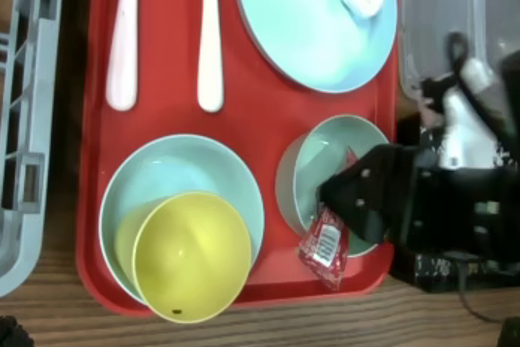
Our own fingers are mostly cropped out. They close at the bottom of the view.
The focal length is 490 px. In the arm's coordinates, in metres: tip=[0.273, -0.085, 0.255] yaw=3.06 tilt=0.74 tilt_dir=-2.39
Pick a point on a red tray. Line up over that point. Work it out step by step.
Red tray: pixel (271, 111)
Going straight down, the gripper lands at: (51, 242)
Offset right in the picture ≈ 0.173 m
Offset up in the picture ≈ 0.106 m
Picture right, in the arm's axes = (cos(yaw), sin(yaw)) = (cos(3.06), sin(3.06)) = (-0.997, 0.082)
Picture up, in the arm's axes = (-sin(yaw), cos(yaw)) = (-0.082, -0.997)
Move = offset right · picture right + offset up · picture up = 0.173 · (-0.997, 0.082) + 0.106 · (-0.082, -0.997) = (-0.181, -0.091) m
Target = tip + move = (0.273, -0.085) + (-0.181, -0.091) = (0.092, -0.176) m
Length of the move = √((-0.181)² + (-0.091)²) = 0.203 m
Lined up already (within 0.02 m)? 0.203 ≥ 0.02, so no
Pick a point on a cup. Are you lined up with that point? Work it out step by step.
Cup: pixel (314, 156)
Going straight down, the gripper lands at: (51, 242)
Offset right in the picture ≈ 0.215 m
Offset up in the picture ≈ 0.070 m
Picture right, in the arm's axes = (cos(yaw), sin(yaw)) = (cos(3.06), sin(3.06)) = (-0.997, 0.082)
Picture up, in the arm's axes = (-sin(yaw), cos(yaw)) = (-0.082, -0.997)
Move = offset right · picture right + offset up · picture up = 0.215 · (-0.997, 0.082) + 0.070 · (-0.082, -0.997) = (-0.220, -0.052) m
Target = tip + move = (0.273, -0.085) + (-0.220, -0.052) = (0.053, -0.137) m
Length of the move = √((-0.220)² + (-0.052)²) = 0.226 m
Lined up (within 0.02 m)? 0.226 ≥ 0.02, so no
